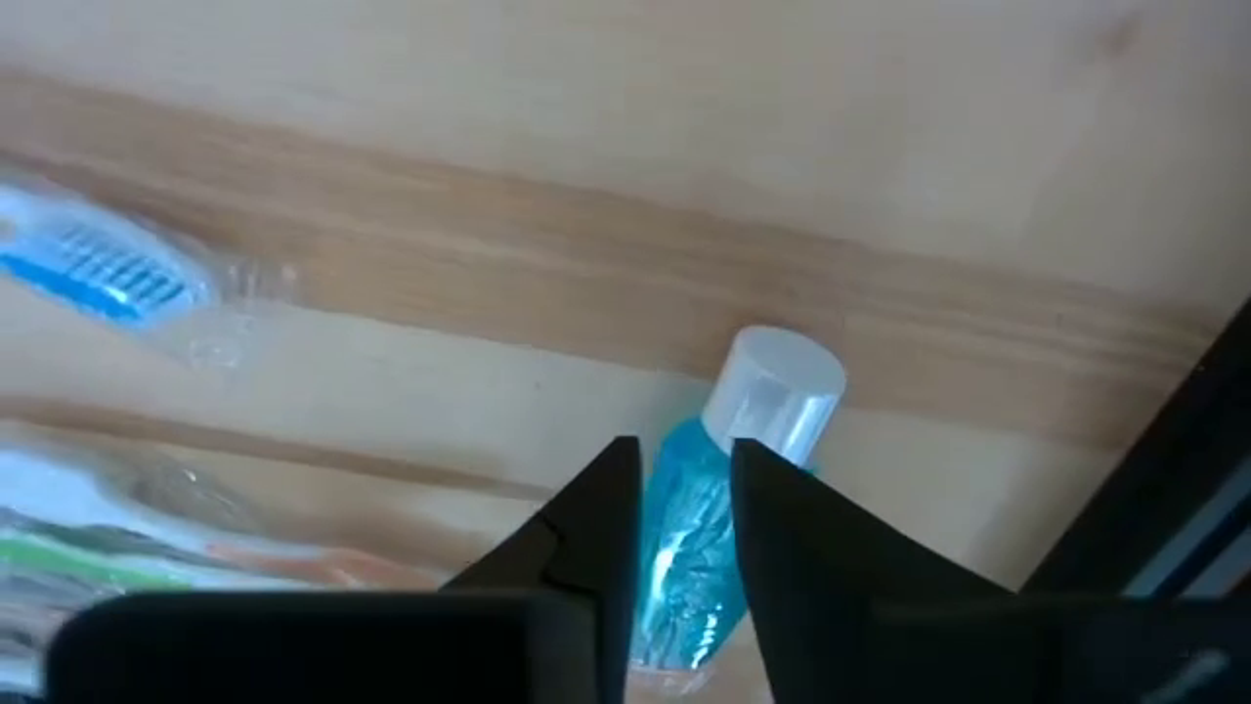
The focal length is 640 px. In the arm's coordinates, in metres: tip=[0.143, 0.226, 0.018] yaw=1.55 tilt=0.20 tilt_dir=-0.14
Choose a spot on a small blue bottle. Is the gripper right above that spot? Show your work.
Small blue bottle: pixel (778, 388)
Where the gripper would land: (676, 364)
Error right in the picture ≈ 0.019 m
Error up in the picture ≈ 0.002 m
Picture right, in the arm's axes = (cos(yaw), sin(yaw)) = (cos(1.55), sin(1.55)) = (0.021, 1.000)
Picture up, in the arm's axes = (-sin(yaw), cos(yaw)) = (-1.000, 0.021)
Move = error right × picture right + error up × picture up = 0.019 × (0.021, 1.000) + 0.002 × (-1.000, 0.021) = (-0.002, 0.019) m
Goal = tip + move = (0.143, 0.226) + (-0.002, 0.019) = (0.141, 0.245) m
Length of the move = √((-0.002)² + 0.019²) = 0.019 m
Lined up (within 0.02 m)? 0.019 < 0.02, so yes
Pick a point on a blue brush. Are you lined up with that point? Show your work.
Blue brush: pixel (81, 253)
Where the gripper would land: (676, 364)
Error right in the picture ≈ -0.106 m
Error up in the picture ≈ 0.031 m
Picture right, in the arm's axes = (cos(yaw), sin(yaw)) = (cos(1.55), sin(1.55)) = (0.021, 1.000)
Picture up, in the arm's axes = (-sin(yaw), cos(yaw)) = (-1.000, 0.021)
Move = error right × picture right + error up × picture up = -0.106 × (0.021, 1.000) + 0.031 × (-1.000, 0.021) = (-0.033, -0.105) m
Goal = tip + move = (0.143, 0.226) + (-0.033, -0.105) = (0.110, 0.121) m
Length of the move = √((-0.033)² + (-0.105)²) = 0.110 m
Lined up (within 0.02 m)? 0.110 ≥ 0.02, so no
